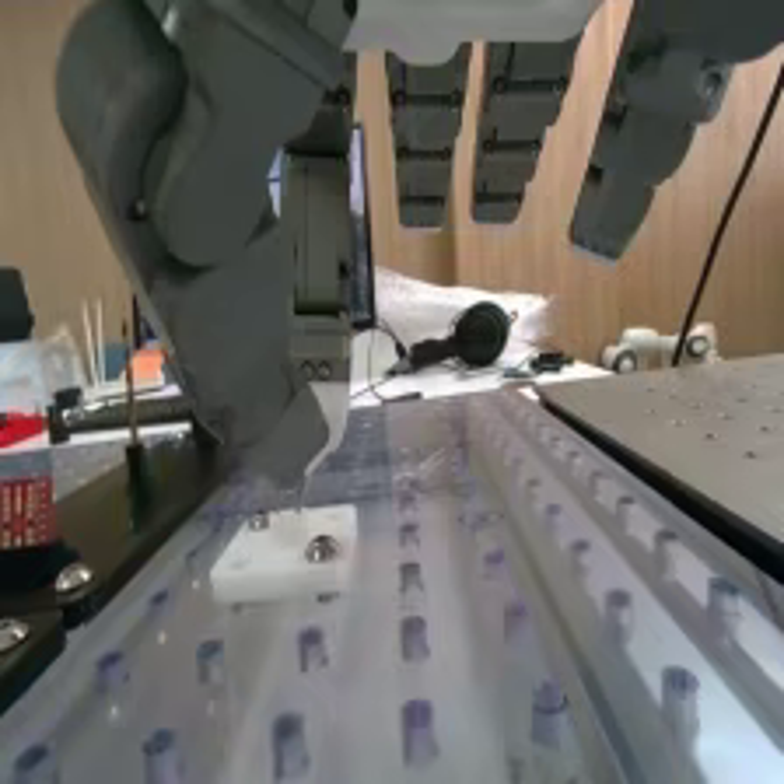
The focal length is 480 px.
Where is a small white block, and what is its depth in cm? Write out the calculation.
Position in the image: (271, 565)
Edges: (220, 562), (355, 547)
Span in pixels = √((355 − 220)² + (562 − 547)²) = 136 px
Real span ≈ 4.0 cm
Distance from the camera = focal length × real span / span in pixels = 480 × 4.0 / 136 = 14.1 cm
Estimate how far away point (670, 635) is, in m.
0.102
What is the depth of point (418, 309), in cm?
105.8
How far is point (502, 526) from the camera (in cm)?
15.7
